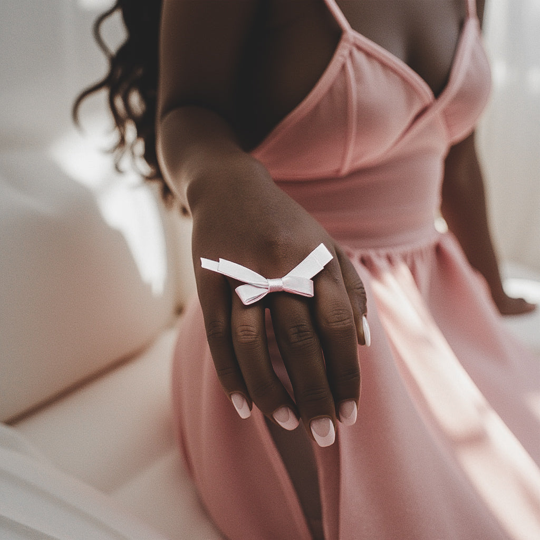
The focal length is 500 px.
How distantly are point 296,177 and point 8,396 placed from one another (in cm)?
50

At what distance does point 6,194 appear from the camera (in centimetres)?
68

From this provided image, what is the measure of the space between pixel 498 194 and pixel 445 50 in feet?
3.19

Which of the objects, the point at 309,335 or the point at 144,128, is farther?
the point at 144,128

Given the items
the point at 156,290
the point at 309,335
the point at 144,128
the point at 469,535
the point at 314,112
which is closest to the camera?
the point at 309,335

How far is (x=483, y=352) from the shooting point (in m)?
0.69

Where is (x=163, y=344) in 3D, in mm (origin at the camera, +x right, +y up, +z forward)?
(-204, -143, 948)

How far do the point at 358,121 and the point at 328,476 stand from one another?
0.37 m

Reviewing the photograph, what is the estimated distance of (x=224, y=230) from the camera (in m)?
0.39

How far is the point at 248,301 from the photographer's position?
13.6 inches

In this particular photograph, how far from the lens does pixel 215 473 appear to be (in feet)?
1.74

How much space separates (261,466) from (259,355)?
225 millimetres

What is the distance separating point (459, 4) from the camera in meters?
0.64

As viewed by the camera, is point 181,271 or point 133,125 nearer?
point 133,125

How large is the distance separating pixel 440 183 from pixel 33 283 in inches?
25.2

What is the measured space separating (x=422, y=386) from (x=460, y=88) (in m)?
0.36

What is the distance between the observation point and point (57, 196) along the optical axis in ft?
2.41

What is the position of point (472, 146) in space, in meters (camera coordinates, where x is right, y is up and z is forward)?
(0.33, 0.20, 0.81)

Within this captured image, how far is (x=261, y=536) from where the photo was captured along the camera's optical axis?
1.71ft

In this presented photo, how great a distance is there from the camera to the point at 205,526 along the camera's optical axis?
59 centimetres

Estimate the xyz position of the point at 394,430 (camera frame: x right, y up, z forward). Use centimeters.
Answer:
(12, -15, 47)

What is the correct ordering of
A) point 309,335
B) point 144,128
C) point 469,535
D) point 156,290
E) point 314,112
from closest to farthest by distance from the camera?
point 309,335 → point 469,535 → point 314,112 → point 144,128 → point 156,290
